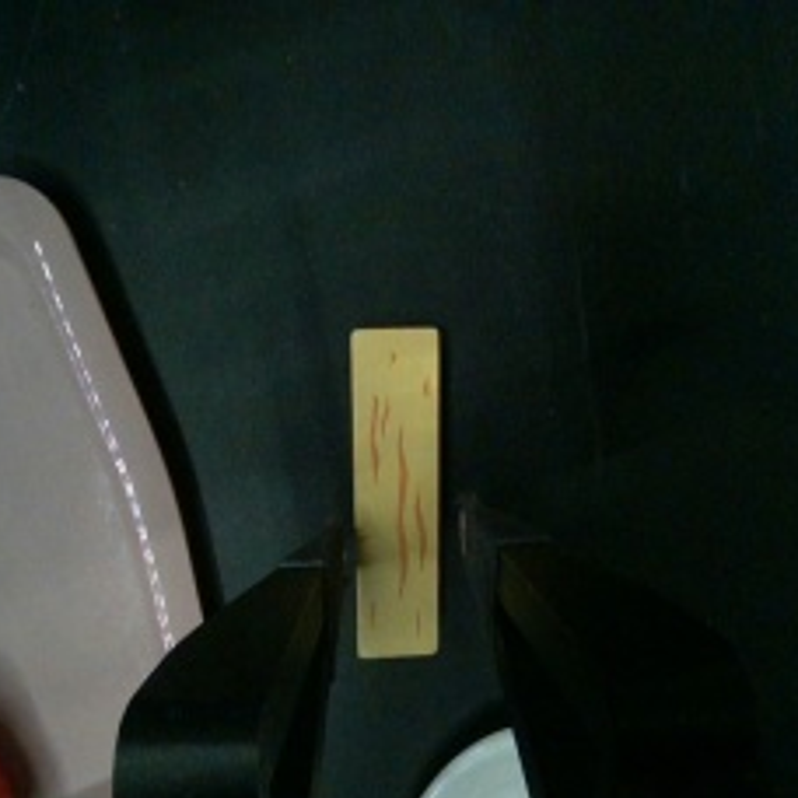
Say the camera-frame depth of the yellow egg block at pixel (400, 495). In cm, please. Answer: 17.1
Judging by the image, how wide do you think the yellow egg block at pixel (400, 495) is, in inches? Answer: 1.0
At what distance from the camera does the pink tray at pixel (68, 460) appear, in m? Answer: 0.173
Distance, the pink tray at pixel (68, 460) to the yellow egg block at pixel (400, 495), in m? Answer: 0.106
